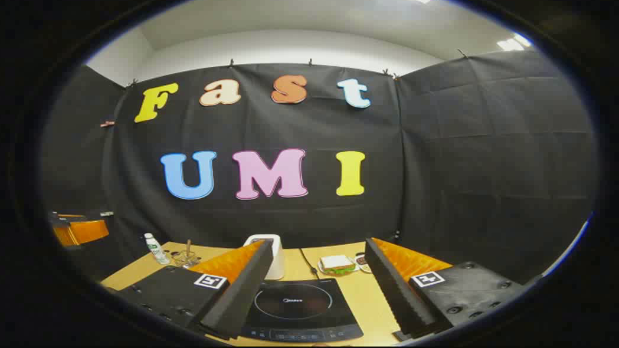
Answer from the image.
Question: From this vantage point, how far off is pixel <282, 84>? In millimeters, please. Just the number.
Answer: 831

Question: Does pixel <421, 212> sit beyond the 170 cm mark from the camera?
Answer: No.

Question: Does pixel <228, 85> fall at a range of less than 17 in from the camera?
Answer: No.

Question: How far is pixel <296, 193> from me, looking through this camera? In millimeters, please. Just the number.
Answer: 849

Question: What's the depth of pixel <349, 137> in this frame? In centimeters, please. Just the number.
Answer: 88.2

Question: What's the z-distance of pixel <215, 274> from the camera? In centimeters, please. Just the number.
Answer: 7.5

